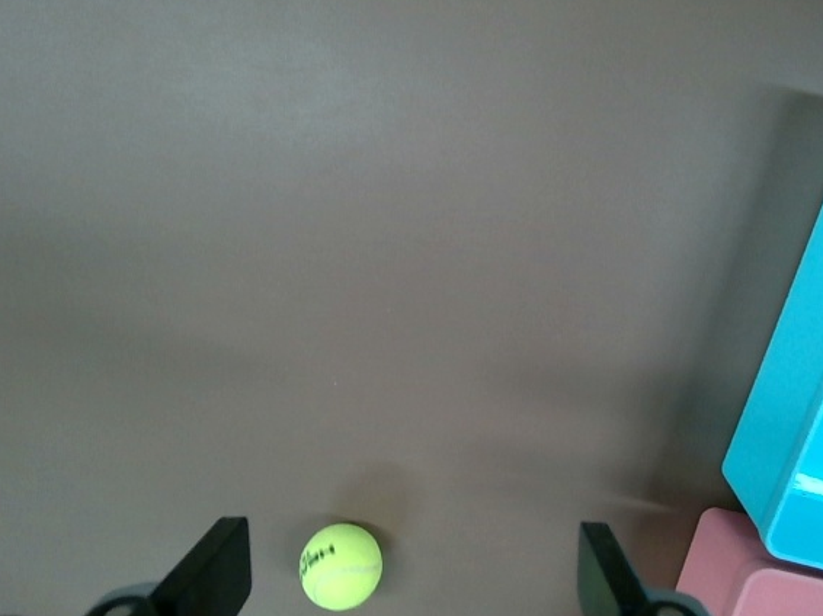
Operator: How far forward until the jaws are level with the tennis ball at (340, 560)? Roughly is fine.
Robot: roughly 10 in
Operator: If the end effector should aim straight at the tennis ball at (340, 560), what in-plane move is needed? Roughly is fine.
Robot: left 3 in / down 6 in
Operator: Which way and how far, horizontally and vertically, to line the fingers up with the pink bin at (729, 558)? Roughly is fine.
Robot: right 8 in / down 5 in
Operator: Check whether the blue bin at (822, 456) lies right of the TCP. Answer yes or no.
Robot: yes
